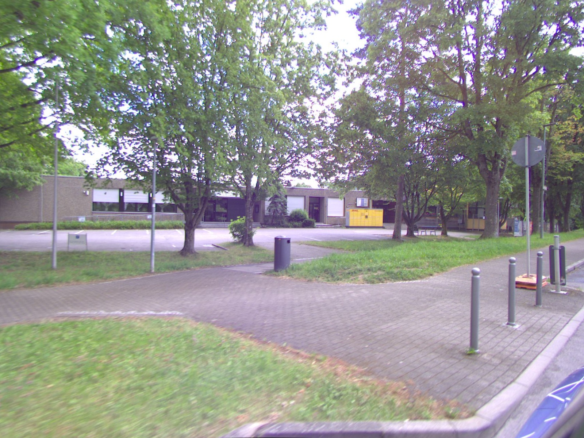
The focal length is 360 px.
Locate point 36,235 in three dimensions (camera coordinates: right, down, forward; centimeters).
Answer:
(-1666, 105, 2263)

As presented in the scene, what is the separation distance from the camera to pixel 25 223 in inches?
1160

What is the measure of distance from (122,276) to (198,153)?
17.6 ft

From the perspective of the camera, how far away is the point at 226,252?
1659 cm

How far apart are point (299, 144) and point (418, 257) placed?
991cm

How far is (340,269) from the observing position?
9.54 meters

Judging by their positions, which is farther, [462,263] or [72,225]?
[72,225]

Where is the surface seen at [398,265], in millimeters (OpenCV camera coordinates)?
(2742, 1173, 9633)

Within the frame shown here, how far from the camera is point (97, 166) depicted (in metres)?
12.5

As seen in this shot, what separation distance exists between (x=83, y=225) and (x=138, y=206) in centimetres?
528

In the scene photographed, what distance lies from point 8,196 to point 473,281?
114 feet

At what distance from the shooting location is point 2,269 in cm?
1012

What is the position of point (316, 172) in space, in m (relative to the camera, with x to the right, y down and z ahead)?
(1.22, -2.22, 18.13)

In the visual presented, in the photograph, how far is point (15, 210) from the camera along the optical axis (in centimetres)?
2907

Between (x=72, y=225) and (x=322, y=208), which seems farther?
(x=322, y=208)

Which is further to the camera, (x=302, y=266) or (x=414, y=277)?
(x=302, y=266)

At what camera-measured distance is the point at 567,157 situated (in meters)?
25.5

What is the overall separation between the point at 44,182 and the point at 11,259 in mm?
22119

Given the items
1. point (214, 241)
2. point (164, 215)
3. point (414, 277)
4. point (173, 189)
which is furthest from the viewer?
point (164, 215)

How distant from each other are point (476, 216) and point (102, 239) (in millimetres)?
43679

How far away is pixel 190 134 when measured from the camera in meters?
10.3

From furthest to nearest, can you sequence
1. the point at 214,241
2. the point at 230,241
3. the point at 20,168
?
1. the point at 20,168
2. the point at 214,241
3. the point at 230,241

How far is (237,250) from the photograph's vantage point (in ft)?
54.5
